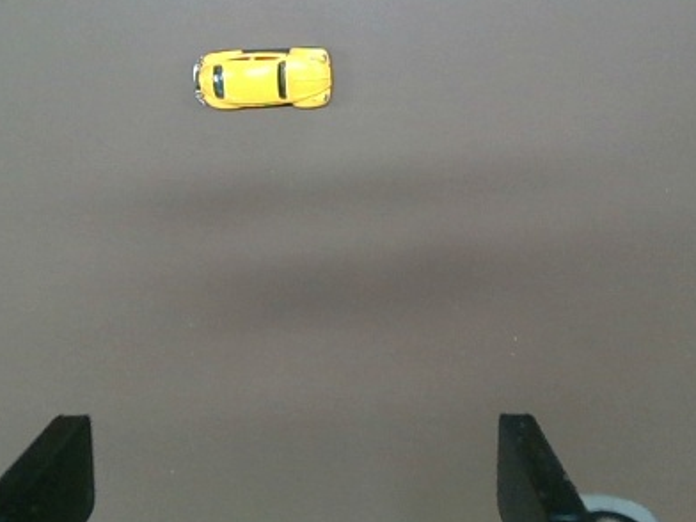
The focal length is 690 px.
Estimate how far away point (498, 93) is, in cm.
56.9
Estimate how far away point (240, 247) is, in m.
0.599
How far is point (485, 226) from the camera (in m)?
0.594
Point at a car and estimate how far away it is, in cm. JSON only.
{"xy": [261, 79], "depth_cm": 53.6}
